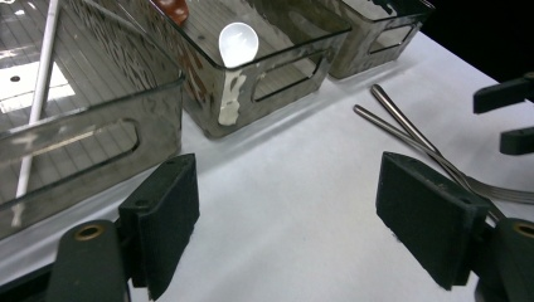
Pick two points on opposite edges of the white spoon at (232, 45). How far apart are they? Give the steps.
True size ≈ 4.0 cm
Edge pixels: (219, 45), (257, 45)
Size in pixels = 257 - 219 = 38 px
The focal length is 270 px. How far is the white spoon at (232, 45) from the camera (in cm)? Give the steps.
Depth = focal length * true size / size in pixels = 270 * 4.0 / 38 = 28.4 cm
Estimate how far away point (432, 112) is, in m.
0.342
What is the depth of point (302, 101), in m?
0.293
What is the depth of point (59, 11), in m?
0.279
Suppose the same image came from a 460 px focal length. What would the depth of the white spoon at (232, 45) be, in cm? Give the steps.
Depth = focal length * true size / size in pixels = 460 * 4.0 / 38 = 48.4 cm
